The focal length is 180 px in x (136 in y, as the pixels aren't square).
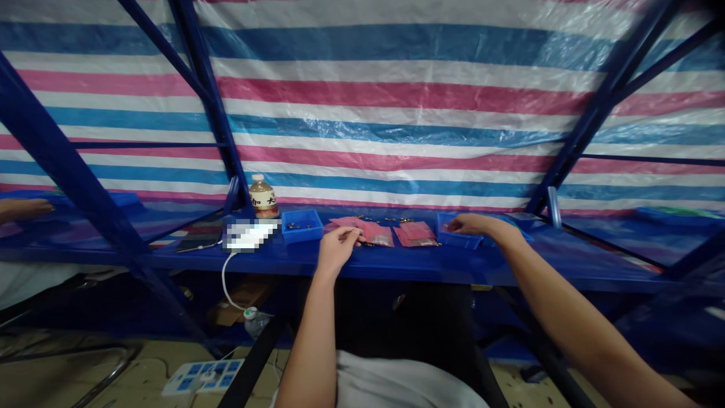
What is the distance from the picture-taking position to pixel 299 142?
628 millimetres

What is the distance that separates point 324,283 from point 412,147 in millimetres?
576

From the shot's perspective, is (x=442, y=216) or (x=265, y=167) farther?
(x=265, y=167)

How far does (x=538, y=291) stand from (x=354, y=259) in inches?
13.10

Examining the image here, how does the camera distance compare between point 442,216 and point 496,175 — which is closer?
point 442,216

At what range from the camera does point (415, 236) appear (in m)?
0.472

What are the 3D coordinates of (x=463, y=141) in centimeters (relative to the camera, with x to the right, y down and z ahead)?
(33.1, -27.1, 59.7)

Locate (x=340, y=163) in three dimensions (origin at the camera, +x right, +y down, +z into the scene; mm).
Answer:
(-80, -192, 638)

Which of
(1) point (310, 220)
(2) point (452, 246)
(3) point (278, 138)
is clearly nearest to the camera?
(2) point (452, 246)

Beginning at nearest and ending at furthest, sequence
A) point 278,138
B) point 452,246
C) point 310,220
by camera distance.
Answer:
1. point 452,246
2. point 310,220
3. point 278,138

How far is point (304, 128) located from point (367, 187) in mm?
350

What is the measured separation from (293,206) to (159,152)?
0.594m

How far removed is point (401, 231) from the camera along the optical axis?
0.508m

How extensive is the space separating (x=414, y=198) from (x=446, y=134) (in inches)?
12.12

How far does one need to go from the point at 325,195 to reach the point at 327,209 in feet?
0.282

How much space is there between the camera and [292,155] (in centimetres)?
66.3

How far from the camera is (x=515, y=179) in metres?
0.670

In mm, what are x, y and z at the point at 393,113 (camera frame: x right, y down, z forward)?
(97, -372, 565)

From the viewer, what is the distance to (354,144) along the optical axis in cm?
61.7

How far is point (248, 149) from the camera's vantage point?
661mm

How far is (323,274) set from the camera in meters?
0.301

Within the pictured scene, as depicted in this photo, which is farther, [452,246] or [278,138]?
[278,138]

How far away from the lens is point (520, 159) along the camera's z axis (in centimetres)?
63.8
